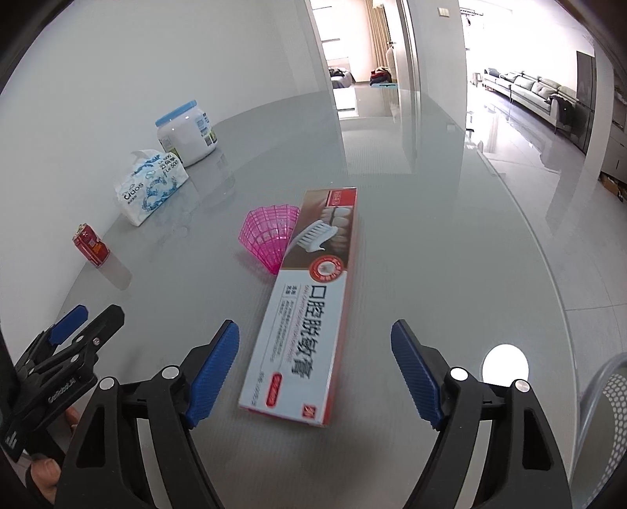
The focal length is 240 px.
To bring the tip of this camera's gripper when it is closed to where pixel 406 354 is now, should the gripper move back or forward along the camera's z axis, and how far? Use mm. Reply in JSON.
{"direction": "back", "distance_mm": 35}

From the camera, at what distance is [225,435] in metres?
0.142

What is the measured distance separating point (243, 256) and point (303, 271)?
4.32 inches

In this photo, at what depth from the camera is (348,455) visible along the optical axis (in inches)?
4.77

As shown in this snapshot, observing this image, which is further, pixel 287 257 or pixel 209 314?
pixel 209 314

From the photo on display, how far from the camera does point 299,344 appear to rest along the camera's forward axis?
14.3 centimetres

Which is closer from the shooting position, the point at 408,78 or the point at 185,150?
the point at 185,150

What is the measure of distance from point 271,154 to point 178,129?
270 mm

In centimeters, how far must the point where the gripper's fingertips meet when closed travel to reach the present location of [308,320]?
2.3

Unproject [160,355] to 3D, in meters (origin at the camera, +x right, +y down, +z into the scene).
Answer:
(-0.158, 0.090, 0.198)

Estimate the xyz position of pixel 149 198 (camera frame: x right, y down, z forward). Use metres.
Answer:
(-0.337, -0.140, 0.392)

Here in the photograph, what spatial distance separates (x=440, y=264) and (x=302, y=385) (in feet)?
0.516

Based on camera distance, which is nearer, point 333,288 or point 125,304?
point 333,288

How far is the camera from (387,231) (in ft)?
0.776

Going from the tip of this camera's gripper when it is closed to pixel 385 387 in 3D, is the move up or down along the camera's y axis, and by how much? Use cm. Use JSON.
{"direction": "down", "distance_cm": 4.6}

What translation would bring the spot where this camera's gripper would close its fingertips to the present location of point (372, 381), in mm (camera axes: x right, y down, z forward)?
(39, 43, 22)

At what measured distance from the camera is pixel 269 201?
31.9cm

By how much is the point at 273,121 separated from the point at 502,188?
617mm

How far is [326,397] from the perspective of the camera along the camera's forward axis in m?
0.119

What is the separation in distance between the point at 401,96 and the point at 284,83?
1.342 metres

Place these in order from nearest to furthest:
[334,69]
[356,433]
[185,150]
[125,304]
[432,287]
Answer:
[356,433]
[432,287]
[125,304]
[185,150]
[334,69]

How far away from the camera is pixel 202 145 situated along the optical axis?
503mm

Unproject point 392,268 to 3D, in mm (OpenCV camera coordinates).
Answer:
(70, 1, 207)

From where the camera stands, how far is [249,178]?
1.258ft

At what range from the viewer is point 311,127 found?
494mm

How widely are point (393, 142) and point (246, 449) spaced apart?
18.26 inches

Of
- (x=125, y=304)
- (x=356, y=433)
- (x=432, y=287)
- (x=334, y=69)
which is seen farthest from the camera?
(x=334, y=69)
